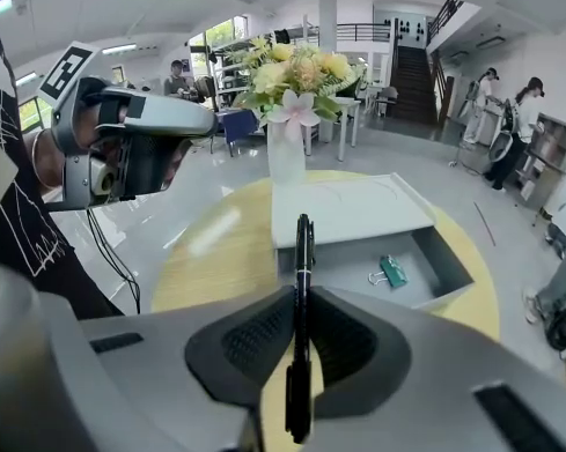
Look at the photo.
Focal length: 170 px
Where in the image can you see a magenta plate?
magenta plate not found
